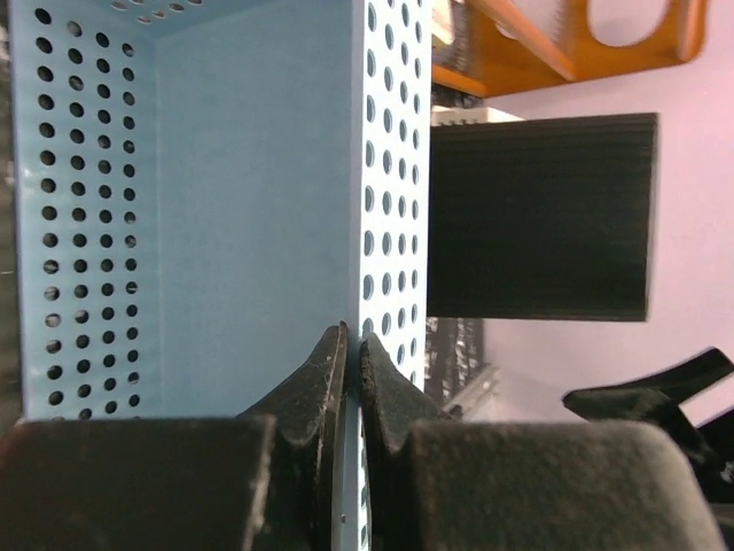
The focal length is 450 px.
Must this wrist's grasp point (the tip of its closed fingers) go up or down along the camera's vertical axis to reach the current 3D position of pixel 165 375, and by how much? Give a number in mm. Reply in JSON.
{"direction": "down", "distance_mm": 42}

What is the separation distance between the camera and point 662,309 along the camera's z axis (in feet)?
2.394

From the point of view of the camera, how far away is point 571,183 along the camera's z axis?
36.3 cm

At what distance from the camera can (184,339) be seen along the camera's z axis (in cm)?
27.0

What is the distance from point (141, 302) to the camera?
272 mm

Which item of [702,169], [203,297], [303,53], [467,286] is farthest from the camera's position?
[702,169]

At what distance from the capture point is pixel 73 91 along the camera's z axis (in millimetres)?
239

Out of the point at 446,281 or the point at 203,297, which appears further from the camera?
the point at 446,281

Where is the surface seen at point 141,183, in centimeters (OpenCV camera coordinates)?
(-13.1, -5.7, 26.9)

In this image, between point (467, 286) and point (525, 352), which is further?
point (525, 352)

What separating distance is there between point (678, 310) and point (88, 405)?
2.675ft

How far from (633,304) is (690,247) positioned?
45.1cm

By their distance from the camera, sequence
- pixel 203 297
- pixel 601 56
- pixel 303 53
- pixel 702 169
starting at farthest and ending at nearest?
pixel 702 169 → pixel 601 56 → pixel 203 297 → pixel 303 53

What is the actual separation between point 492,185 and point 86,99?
309 mm

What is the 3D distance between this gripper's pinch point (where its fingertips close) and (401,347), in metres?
0.029

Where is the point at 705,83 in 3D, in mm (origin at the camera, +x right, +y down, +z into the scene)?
(514, -289, 658)

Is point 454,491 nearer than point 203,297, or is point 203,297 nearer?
point 454,491

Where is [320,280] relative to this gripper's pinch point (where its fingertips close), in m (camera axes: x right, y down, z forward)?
(-0.017, -0.018, 0.074)

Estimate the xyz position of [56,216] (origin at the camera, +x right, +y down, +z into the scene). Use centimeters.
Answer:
(-16.1, -3.3, 23.8)

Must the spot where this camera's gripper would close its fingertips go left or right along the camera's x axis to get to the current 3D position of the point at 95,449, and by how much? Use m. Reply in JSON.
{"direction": "left", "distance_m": 0.017}

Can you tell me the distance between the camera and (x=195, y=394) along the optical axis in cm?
26.8

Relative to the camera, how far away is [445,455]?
32 millimetres

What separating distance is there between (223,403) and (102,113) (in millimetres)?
179

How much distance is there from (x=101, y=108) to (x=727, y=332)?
2.809ft

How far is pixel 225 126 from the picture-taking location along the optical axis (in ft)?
0.811

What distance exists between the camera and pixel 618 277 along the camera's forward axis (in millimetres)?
353

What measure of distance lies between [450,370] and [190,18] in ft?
2.016
